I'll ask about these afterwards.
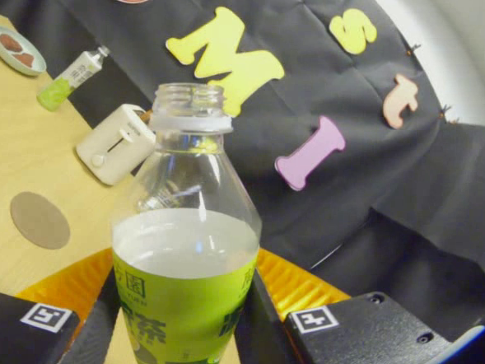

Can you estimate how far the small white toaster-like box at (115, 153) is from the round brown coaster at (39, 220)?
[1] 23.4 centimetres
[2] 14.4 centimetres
1
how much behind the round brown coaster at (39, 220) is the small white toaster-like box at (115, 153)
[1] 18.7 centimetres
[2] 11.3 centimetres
1
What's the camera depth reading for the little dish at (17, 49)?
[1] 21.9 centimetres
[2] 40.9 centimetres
2
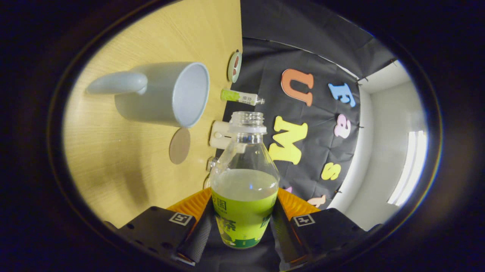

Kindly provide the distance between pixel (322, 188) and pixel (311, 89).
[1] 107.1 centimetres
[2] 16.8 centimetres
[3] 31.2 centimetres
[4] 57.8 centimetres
1
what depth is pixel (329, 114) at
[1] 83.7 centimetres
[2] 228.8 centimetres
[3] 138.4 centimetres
1
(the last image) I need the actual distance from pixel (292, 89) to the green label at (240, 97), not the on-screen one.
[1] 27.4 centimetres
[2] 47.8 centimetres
2
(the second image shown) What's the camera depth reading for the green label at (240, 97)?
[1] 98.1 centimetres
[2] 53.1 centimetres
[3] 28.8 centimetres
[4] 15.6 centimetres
2
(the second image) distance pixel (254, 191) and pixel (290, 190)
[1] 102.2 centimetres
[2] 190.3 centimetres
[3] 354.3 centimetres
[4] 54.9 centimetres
1
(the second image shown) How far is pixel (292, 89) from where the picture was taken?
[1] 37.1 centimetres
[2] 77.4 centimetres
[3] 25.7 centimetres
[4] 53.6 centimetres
2
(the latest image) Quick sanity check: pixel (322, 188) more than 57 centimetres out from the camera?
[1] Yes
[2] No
1
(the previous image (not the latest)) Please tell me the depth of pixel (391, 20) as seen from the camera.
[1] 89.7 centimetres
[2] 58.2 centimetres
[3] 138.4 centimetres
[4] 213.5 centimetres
1
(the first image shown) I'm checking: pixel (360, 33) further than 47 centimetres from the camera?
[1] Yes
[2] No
1
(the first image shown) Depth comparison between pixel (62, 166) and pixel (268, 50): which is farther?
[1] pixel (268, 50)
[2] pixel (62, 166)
1
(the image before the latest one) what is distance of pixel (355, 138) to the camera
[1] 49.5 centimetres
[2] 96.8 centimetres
2
